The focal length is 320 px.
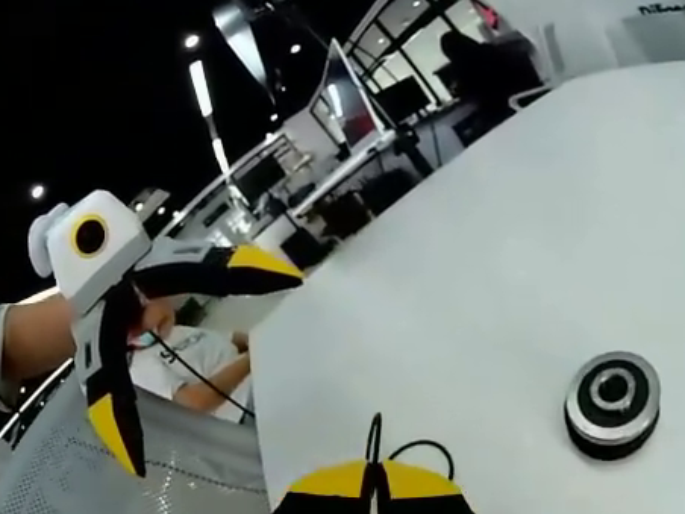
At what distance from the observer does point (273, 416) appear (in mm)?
264

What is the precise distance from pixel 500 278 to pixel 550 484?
0.526 ft

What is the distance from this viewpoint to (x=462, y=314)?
0.709 feet

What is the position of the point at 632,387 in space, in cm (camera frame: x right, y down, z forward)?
(10.8, 4.5, 7.5)

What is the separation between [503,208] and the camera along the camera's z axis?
312mm

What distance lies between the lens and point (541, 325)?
0.520 ft

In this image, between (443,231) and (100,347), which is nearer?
(100,347)

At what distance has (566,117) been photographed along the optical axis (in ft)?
1.45

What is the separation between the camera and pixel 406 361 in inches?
8.39

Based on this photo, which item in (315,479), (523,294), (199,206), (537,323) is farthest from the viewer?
(199,206)

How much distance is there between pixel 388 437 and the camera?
0.540 ft

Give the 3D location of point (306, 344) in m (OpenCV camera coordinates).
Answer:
(-0.040, 0.096, 0.341)

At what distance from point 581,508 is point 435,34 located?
393.6 cm

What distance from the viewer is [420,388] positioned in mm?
183

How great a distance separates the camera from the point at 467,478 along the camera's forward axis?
0.11 meters

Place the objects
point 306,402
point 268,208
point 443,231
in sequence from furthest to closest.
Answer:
1. point 268,208
2. point 443,231
3. point 306,402

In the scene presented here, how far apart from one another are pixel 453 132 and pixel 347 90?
1.44 m

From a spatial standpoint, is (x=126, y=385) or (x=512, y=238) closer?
(x=126, y=385)

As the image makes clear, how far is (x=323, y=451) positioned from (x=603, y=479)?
0.17 m

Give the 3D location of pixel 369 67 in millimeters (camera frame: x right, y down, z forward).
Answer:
(297, -2665, 3911)

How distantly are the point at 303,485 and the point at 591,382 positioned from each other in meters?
0.12

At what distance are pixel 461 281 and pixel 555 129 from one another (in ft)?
1.28

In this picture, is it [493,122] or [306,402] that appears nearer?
[306,402]
